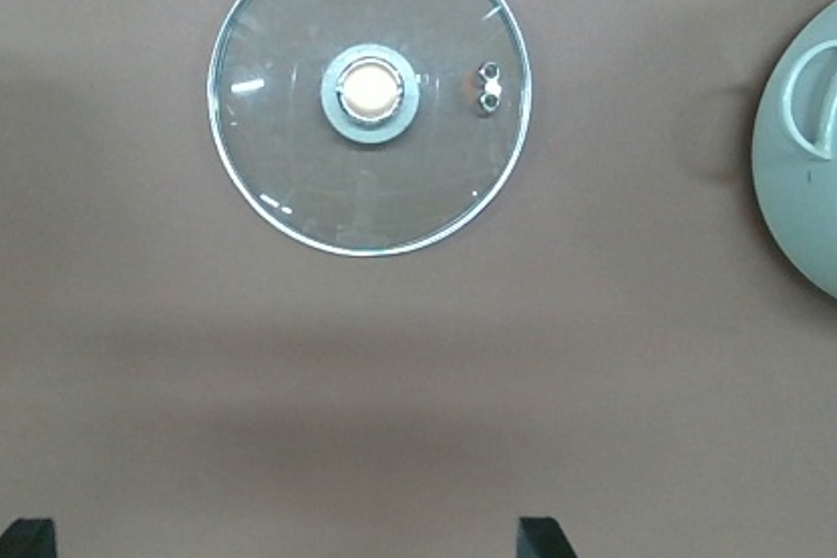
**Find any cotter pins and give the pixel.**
No cotter pins in view, so I can't say.

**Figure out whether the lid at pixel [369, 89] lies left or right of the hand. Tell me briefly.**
For the lid at pixel [369, 89], it's right.

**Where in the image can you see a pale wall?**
I'd need a view that shows the pale wall, and this one doesn't.

